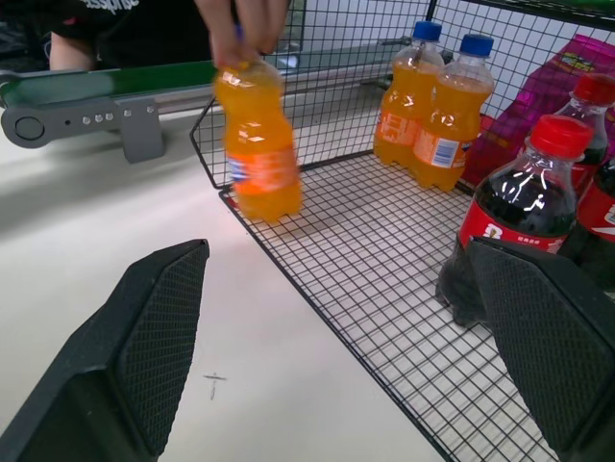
Looking at point (x=518, y=192) and point (x=577, y=234), the camera sits closer to point (x=518, y=192).
The vector from point (x=330, y=345) to the bottle at pixel (x=258, y=153) has a length of 6.1 in.
The estimated depth of point (x=282, y=263) from the camera is 12.7 in.
